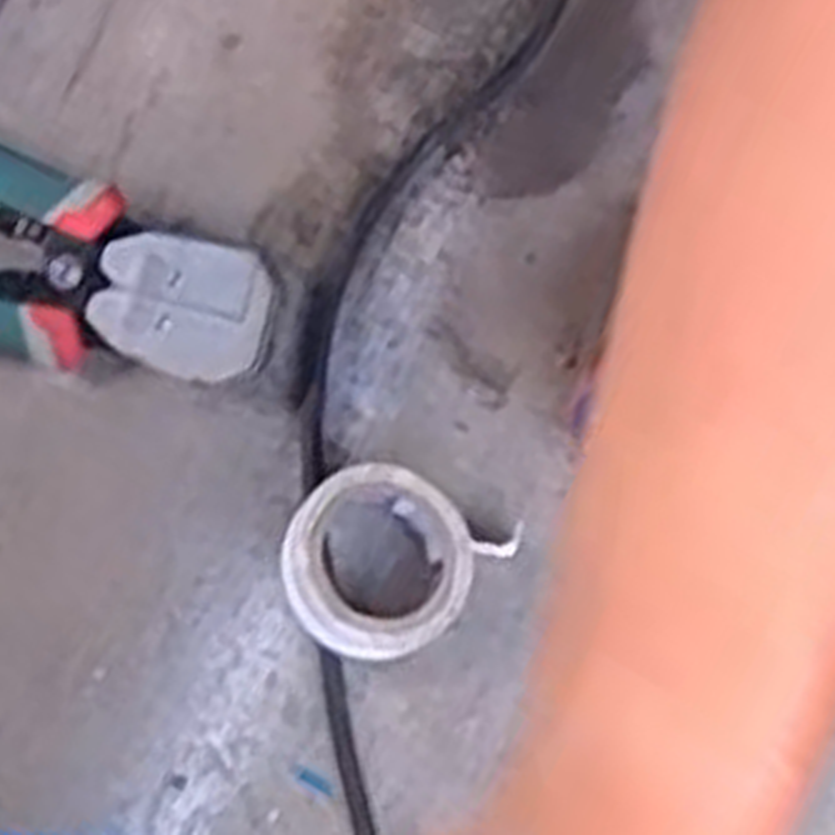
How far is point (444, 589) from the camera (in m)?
0.51
